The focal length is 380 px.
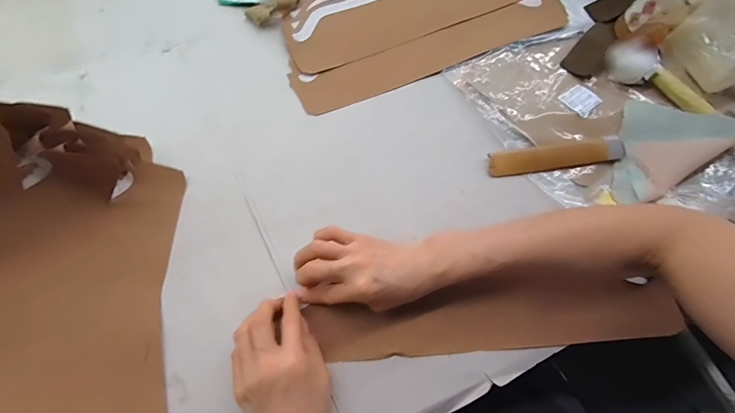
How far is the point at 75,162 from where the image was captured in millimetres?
354

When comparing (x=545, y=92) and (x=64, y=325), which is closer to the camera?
(x=64, y=325)

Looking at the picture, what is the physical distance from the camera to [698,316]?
298 mm

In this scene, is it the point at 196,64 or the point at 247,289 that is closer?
the point at 247,289

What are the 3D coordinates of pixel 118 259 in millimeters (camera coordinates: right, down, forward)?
(-265, 56, 399)

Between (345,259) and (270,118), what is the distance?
22.6 centimetres

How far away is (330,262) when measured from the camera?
0.359m

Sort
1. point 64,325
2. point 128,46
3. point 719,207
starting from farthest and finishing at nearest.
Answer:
point 128,46
point 719,207
point 64,325

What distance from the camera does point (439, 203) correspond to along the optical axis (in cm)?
44.3

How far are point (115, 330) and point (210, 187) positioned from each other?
17.5 cm

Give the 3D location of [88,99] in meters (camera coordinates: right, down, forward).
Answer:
(-0.355, -0.137, 0.478)

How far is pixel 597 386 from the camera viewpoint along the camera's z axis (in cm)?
56.7

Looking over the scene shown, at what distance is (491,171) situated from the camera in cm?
46.3

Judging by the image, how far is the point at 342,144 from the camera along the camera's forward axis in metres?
0.462

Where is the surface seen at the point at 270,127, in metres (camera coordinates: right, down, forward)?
(-0.123, -0.099, 0.474)

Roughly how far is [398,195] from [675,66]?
18.19 inches

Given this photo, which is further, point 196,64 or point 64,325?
point 196,64

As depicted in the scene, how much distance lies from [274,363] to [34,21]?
0.578 metres

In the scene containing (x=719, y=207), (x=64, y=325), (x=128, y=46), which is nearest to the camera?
(x=64, y=325)

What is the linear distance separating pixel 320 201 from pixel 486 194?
0.650ft

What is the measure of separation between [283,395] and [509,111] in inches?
16.38

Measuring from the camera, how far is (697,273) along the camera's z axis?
0.962 feet

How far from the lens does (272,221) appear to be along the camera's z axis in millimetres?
428
